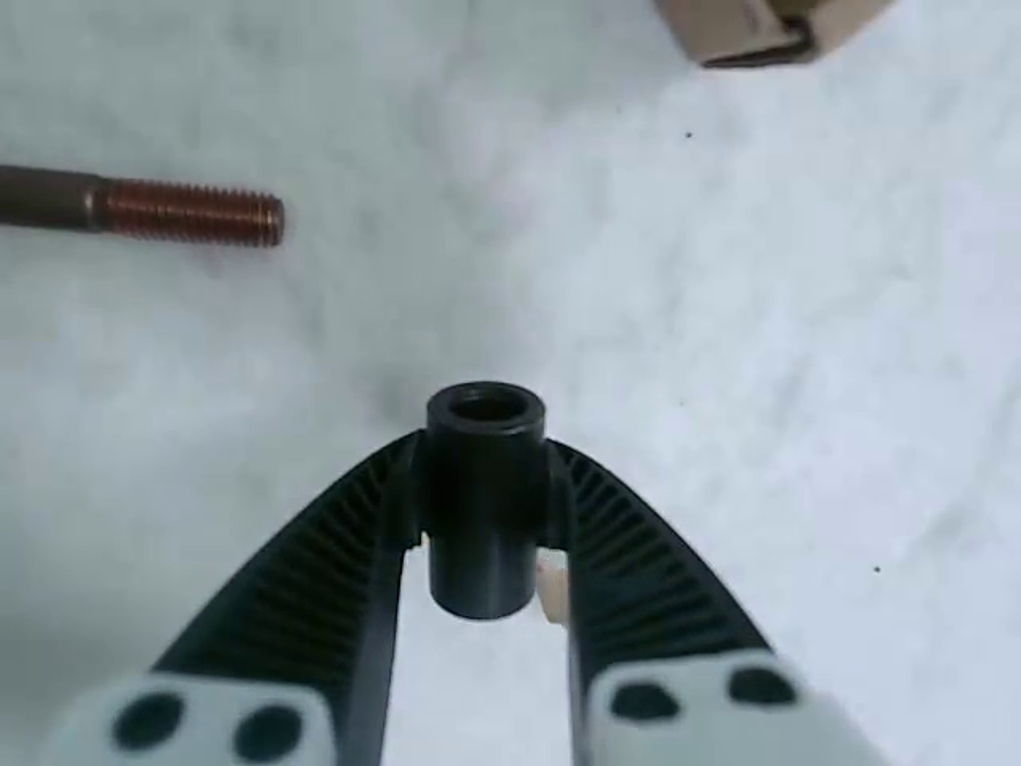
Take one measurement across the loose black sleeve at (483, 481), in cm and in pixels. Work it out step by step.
Real span ≈ 4.3 cm
Endpoints: (479, 381), (489, 619)
Span in pixels = √((489 - 479)² + (619 - 381)²) = 238 px
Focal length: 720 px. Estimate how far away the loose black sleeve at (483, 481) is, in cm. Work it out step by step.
Distance from the camera = focal length · real span / span in pixels = 720 · 4.3 / 238 = 13.0 cm
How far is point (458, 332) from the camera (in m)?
0.149
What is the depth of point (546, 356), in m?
0.152
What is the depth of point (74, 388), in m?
0.146
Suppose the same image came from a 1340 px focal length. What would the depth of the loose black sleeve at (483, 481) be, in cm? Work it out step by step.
Distance from the camera = focal length · real span / span in pixels = 1340 · 4.3 / 238 = 24.2 cm
